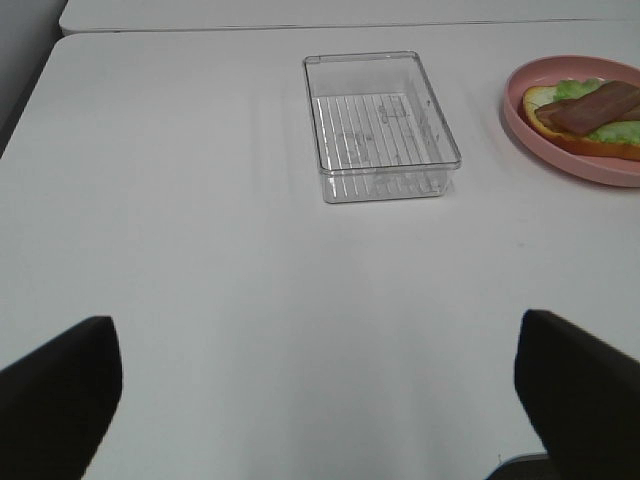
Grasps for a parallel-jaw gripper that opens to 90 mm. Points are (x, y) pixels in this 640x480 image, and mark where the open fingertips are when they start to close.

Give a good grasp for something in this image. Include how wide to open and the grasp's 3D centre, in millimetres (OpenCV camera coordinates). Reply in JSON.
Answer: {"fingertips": [[405, 124], [449, 117]], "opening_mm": 50, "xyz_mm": [119, -105, 537]}

